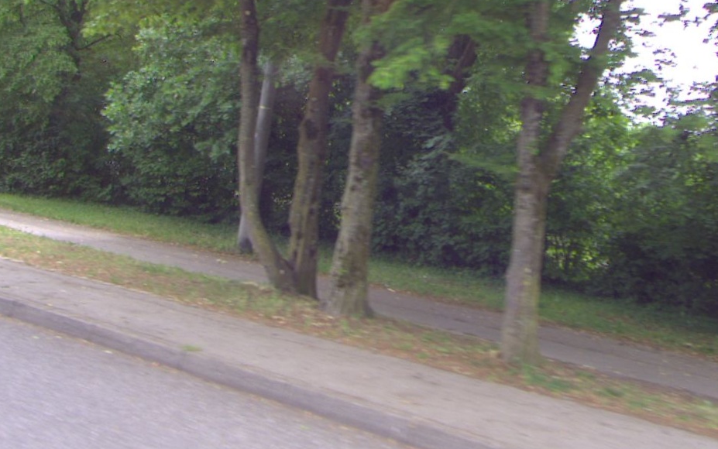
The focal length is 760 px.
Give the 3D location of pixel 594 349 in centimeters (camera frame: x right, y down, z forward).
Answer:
(309, 157, 997)

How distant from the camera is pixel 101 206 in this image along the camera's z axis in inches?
857

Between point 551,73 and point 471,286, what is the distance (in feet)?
26.5

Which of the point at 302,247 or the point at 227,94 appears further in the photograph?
the point at 227,94

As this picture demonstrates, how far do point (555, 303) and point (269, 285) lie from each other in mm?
6078

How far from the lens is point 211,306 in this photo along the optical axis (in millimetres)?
8478

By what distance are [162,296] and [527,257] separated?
4041mm

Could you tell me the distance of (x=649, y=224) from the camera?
48.1 feet

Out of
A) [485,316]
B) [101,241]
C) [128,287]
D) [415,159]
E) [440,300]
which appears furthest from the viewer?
[415,159]

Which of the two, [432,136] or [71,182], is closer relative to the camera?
[432,136]

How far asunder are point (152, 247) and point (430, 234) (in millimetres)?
5923

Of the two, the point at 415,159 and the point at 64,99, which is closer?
the point at 415,159

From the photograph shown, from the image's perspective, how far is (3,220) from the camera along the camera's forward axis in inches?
630

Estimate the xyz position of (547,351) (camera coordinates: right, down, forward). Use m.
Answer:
(2.27, 1.46, 9.14)

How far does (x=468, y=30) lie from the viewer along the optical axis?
699 cm

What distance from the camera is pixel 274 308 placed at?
879 centimetres

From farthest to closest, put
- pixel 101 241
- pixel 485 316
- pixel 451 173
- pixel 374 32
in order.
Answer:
pixel 451 173 → pixel 101 241 → pixel 485 316 → pixel 374 32

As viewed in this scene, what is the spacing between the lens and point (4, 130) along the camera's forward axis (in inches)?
883

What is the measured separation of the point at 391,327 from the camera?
27.9 feet

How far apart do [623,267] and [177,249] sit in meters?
8.99

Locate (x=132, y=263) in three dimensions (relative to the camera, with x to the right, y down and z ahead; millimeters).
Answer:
(-3255, 535, 11188)

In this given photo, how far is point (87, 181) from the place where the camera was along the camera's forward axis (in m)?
22.3

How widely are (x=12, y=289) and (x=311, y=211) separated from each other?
3813mm
